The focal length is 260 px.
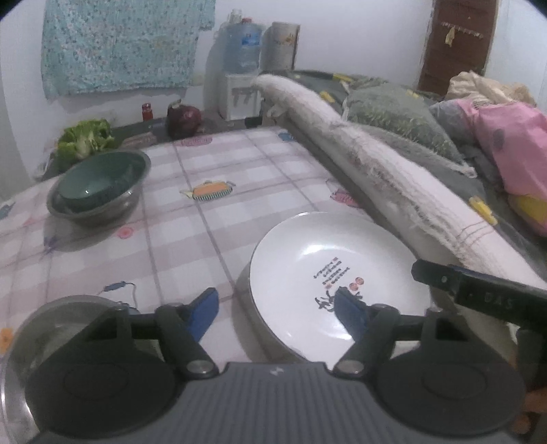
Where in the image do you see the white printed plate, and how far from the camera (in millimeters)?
(335, 273), 268 millimeters

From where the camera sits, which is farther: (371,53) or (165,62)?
(371,53)

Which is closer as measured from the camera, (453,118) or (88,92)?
(453,118)

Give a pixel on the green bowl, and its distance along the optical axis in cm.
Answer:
(99, 181), 31.4 cm

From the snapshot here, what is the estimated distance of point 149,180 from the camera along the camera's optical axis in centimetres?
36.4

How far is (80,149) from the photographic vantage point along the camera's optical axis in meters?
0.464

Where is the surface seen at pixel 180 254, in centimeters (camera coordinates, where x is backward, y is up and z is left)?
(-26.9, -2.5, 10.5)

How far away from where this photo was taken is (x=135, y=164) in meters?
0.315

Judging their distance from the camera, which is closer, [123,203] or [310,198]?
[123,203]

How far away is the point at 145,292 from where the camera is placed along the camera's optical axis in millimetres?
229

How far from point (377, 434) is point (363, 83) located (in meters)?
0.851

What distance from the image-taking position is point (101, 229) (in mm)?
282

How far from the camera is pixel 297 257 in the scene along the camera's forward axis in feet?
0.894

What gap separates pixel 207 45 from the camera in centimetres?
149.0

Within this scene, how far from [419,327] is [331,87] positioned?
0.834m

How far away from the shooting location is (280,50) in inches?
61.83

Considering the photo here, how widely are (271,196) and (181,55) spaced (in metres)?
1.805

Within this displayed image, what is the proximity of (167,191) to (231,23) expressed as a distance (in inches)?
69.17

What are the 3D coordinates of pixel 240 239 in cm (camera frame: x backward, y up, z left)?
(-29.4, -0.8, 4.1)
